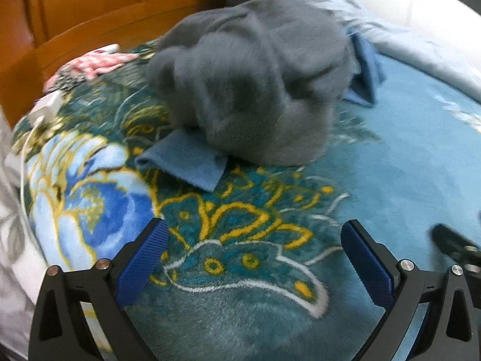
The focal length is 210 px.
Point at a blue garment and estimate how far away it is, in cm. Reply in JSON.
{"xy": [184, 154], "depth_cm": 13.0}
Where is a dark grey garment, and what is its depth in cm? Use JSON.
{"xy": [257, 73], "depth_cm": 9.5}
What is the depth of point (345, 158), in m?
0.162
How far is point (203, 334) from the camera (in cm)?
7.3
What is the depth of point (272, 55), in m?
0.102
